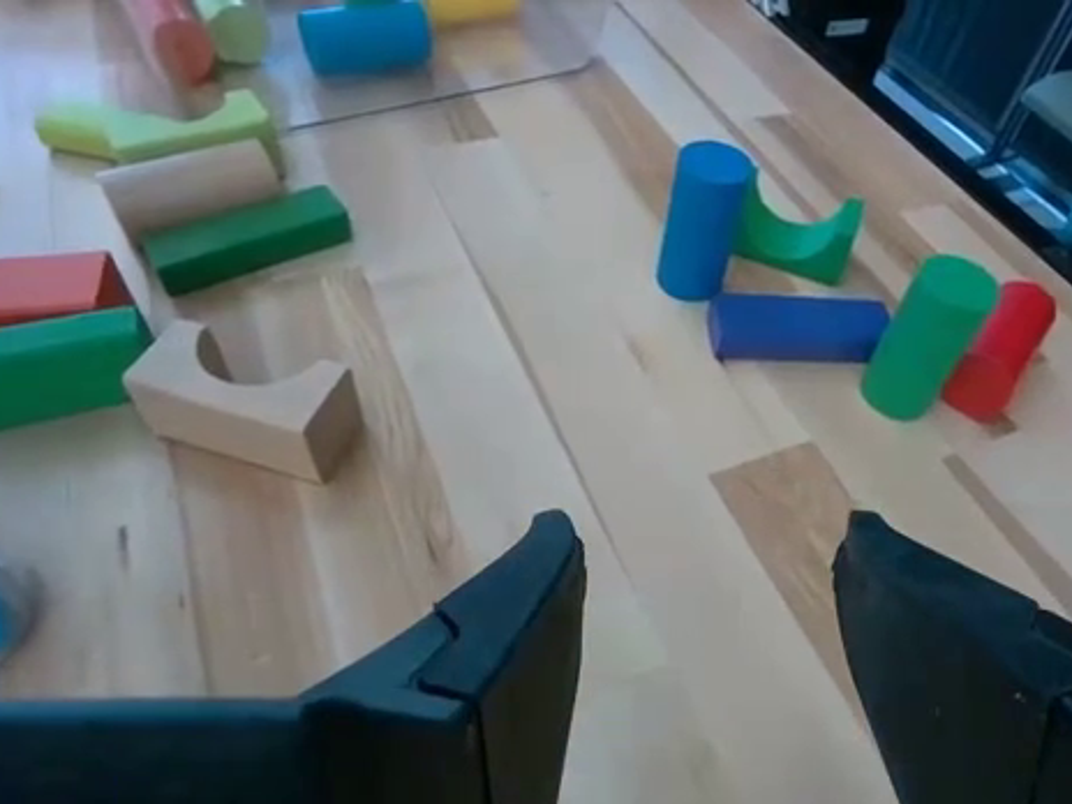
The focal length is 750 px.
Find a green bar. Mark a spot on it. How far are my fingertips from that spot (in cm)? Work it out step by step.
Where the fingertips would meet: pixel (707, 554), depth ~ 11.0 cm
Green bar: pixel (8, 377), depth ~ 22.9 cm
Ahead = object depth - fingertip depth = 22.9 - 11.0 = 11.9 cm
Right of the fingertips ~ -20.5 cm
Down from the fingertips ~ -3.3 cm
Total distance = sqrt(ahead**2 + right**2 + down**2) = sqrt(11.9**2 + (-20.5)**2 + (-3.3)**2) = 23.9 cm
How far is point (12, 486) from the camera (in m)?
0.229
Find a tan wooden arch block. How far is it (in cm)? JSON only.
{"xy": [285, 426], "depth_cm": 22.2}
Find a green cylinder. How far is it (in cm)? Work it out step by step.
Pixel: (950, 296)
Edges: (881, 413), (972, 262)
Apparent size = sqrt((972 - 881)**2 + (413 - 262)**2) = 176 px
True size ~ 6.5 cm
Depth = focal length * true size / apparent size = 750 * 6.5 / 176 = 27.7 cm
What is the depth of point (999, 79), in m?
2.052
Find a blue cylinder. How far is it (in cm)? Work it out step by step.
Pixel: (715, 169)
Edges: (682, 299), (721, 145)
Apparent size = sqrt((721 - 682)**2 + (299 - 145)**2) = 159 px
True size ~ 6.4 cm
Depth = focal length * true size / apparent size = 750 * 6.4 / 159 = 30.2 cm
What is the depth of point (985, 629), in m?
0.069
